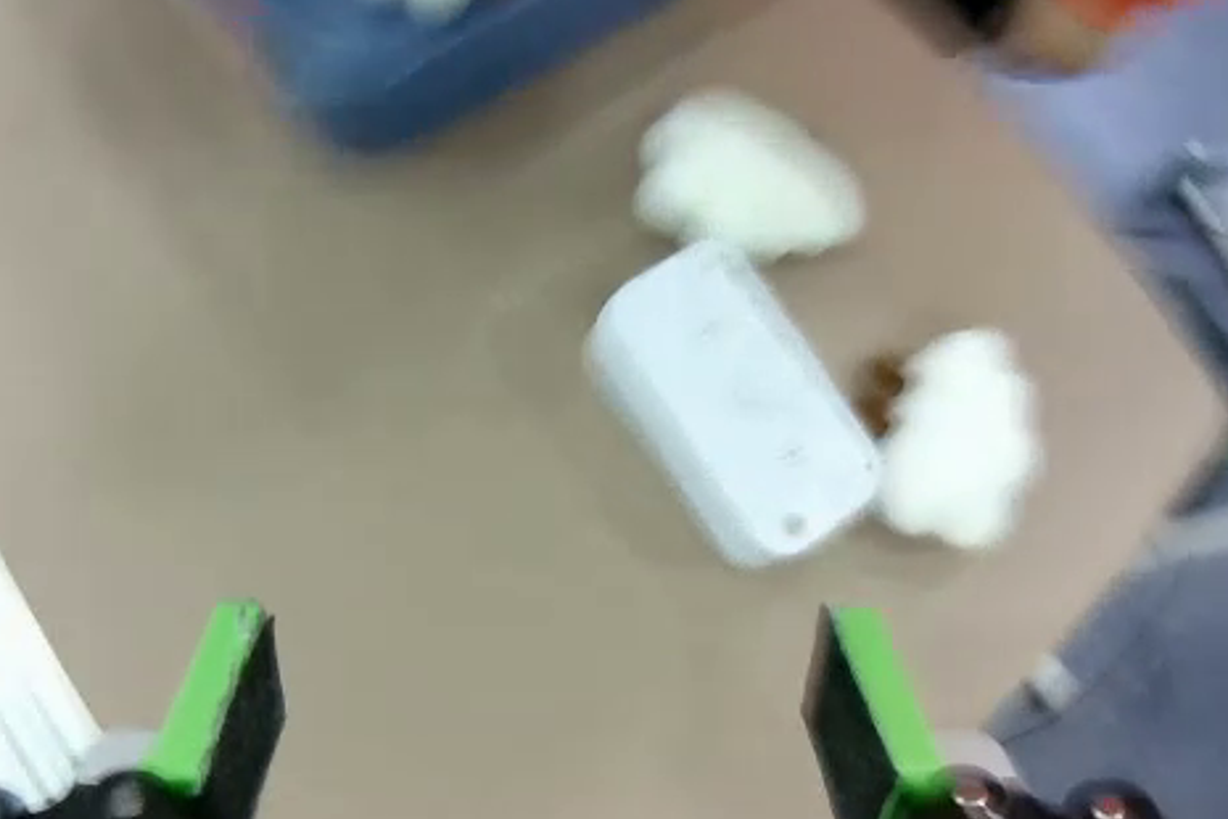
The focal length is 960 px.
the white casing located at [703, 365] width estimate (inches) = 3.2
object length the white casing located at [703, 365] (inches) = 5.3
